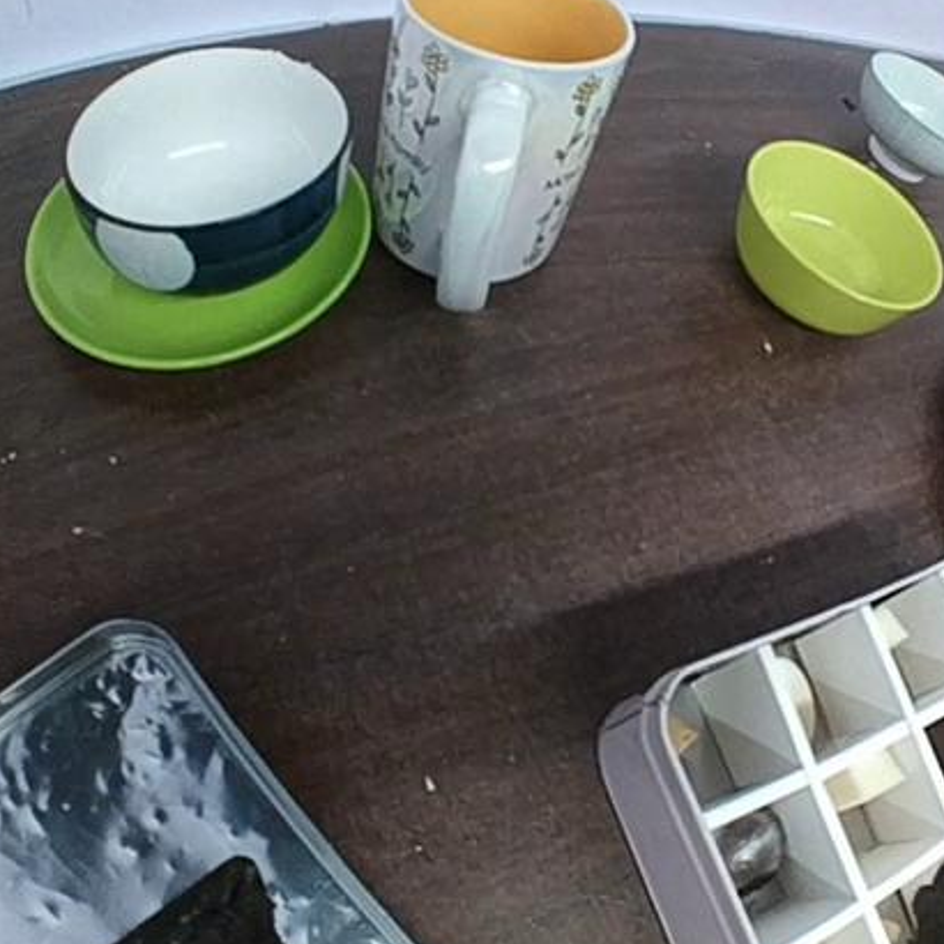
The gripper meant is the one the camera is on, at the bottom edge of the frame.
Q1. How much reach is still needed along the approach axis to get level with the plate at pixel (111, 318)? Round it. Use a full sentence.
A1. The approach depth from the fingertips to the plate at pixel (111, 318) is about 0.20 m.

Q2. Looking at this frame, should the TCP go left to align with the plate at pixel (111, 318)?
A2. Yes.

